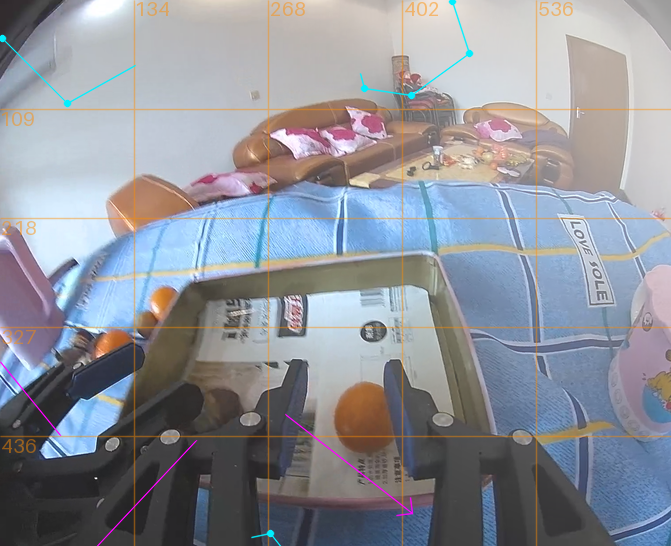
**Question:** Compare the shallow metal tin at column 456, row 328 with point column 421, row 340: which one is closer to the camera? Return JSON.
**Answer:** {"answer": "shallow metal tin at column 456, row 328"}

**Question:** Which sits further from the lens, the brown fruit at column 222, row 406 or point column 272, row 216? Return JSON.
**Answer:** {"answer": "point column 272, row 216"}

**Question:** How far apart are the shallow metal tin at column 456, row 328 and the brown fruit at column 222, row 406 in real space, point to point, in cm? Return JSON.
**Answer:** {"answer_cm": 14.0}

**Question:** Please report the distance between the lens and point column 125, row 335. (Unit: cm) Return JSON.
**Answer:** {"answer_cm": 19.9}

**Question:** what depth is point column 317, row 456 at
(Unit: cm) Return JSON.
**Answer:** {"answer_cm": 12.4}

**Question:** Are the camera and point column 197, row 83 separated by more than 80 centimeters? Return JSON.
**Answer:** {"answer": true}

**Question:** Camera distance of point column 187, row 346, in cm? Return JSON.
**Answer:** {"answer_cm": 19.5}

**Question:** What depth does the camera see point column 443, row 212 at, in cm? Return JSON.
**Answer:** {"answer_cm": 21.4}

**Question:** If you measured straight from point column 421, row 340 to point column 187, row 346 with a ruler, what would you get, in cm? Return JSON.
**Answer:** {"answer_cm": 18.2}

